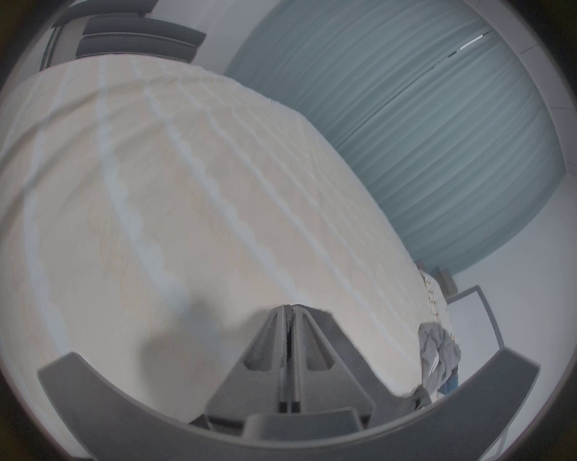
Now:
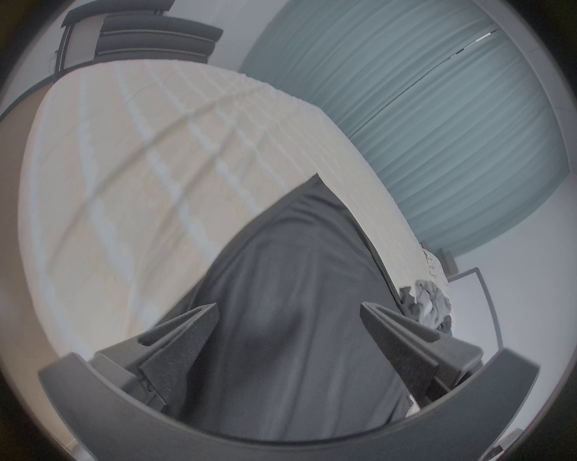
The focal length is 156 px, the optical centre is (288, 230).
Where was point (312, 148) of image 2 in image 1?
[267, 149]
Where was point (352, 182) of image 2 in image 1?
[336, 200]
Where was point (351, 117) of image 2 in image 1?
[340, 124]
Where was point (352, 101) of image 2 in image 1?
[341, 106]
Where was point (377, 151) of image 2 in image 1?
[369, 160]
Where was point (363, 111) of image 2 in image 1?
[353, 117]
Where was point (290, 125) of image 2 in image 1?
[237, 117]
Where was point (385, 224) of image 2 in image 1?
[383, 257]
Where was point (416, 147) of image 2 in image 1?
[412, 156]
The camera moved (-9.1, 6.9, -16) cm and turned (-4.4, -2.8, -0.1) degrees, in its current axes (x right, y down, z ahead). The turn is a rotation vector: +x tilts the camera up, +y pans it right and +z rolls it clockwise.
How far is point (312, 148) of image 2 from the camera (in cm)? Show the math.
Same point in image 1: (267, 149)
Lens distortion: too large to triangulate
Depth by eye ≈ 39.9 cm
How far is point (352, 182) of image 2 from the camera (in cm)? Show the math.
Same point in image 1: (336, 200)
Lens distortion: small
Without the rotation = (336, 200) rotated by (4.4, 2.8, 0.1) degrees = (346, 187)
Parallax in x = 346 − 352 = -6 px, too small to triangulate
Depth by eye ≈ 48.7 cm
